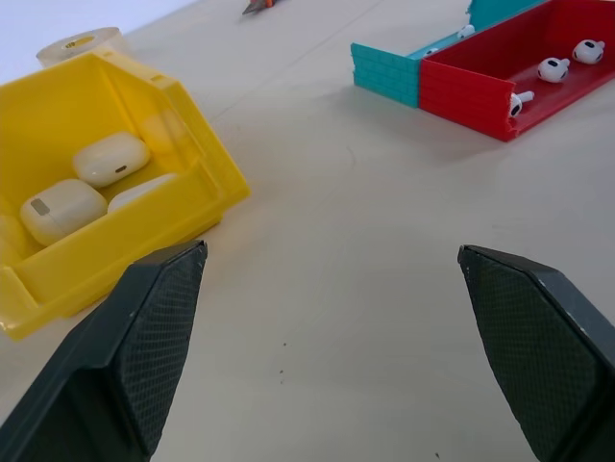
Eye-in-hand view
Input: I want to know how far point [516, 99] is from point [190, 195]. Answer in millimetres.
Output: About 222 mm, straight-line.
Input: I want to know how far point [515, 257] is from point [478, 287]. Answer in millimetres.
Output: About 13 mm, straight-line.
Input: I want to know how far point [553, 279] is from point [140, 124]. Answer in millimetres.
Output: About 305 mm, straight-line.
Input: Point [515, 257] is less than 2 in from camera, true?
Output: No.
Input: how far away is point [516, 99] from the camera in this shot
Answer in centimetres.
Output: 25.3 cm from the camera.
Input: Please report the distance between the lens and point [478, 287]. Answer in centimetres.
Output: Approximately 9.4 cm.
